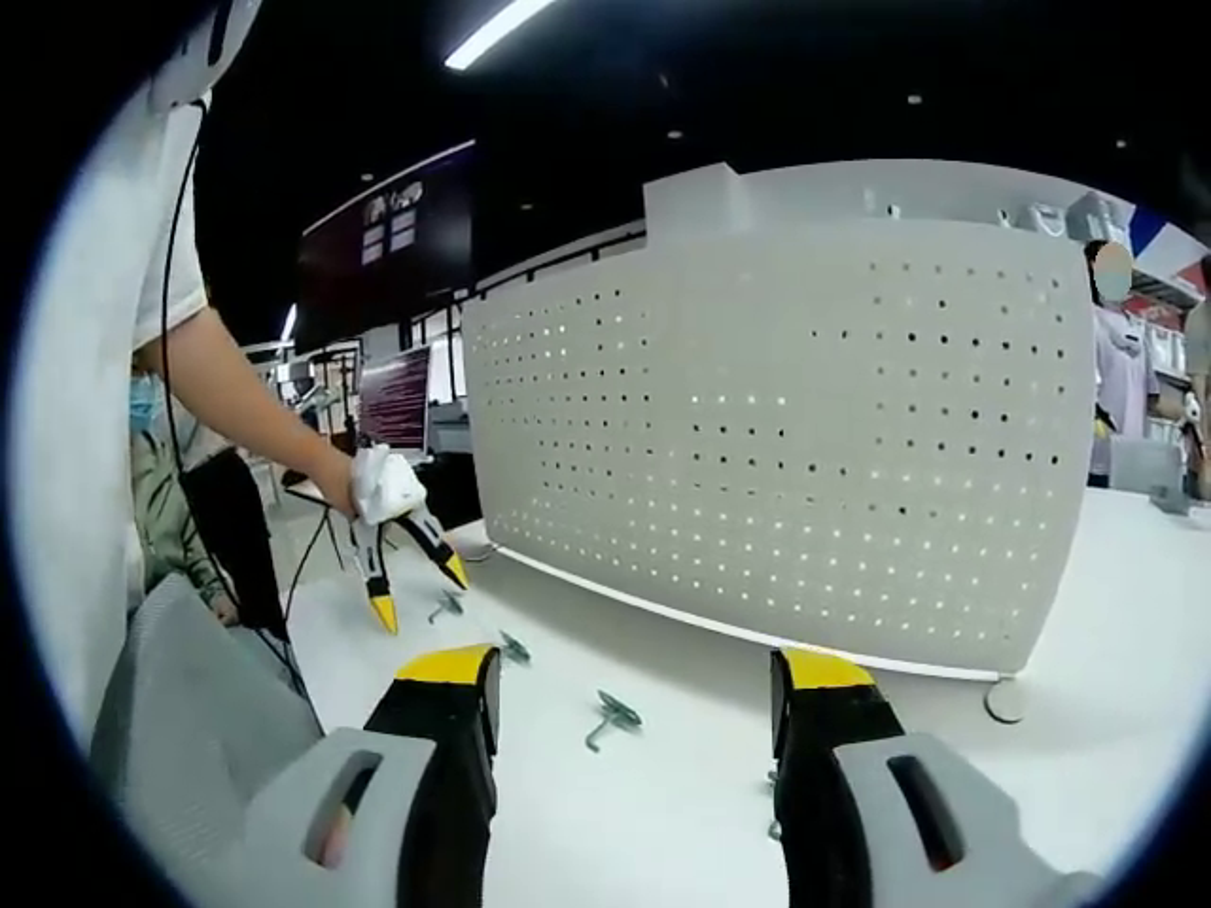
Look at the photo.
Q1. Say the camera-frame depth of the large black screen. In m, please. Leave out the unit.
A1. 0.624

